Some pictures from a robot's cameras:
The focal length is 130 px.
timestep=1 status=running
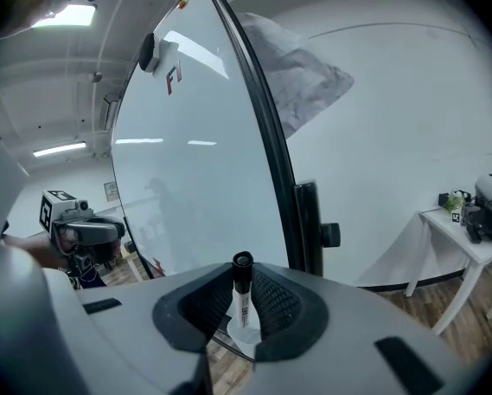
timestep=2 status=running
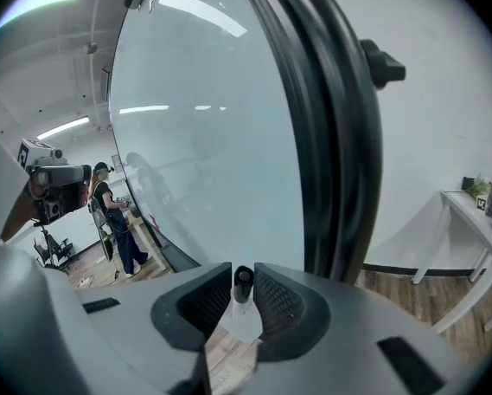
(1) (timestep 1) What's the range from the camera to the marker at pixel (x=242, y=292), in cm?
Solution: ~10.3 cm
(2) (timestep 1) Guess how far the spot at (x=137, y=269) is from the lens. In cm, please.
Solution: ~105.9 cm
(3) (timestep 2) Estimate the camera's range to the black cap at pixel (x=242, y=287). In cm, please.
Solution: ~9.5 cm
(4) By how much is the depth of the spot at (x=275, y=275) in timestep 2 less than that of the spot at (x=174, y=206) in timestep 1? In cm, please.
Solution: 19.4 cm
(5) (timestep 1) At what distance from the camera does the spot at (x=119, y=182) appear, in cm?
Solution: ~63.8 cm
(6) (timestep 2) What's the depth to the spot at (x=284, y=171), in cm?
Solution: ~8.2 cm
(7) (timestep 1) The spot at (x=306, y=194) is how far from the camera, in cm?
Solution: ~10.9 cm
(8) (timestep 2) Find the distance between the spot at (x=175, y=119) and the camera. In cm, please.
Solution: ~12.9 cm
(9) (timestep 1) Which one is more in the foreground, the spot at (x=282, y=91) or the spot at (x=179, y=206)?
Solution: The spot at (x=282, y=91)
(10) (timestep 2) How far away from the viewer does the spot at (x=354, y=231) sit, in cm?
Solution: ~5.8 cm
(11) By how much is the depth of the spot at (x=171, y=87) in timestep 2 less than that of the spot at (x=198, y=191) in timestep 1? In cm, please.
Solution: 9.6 cm
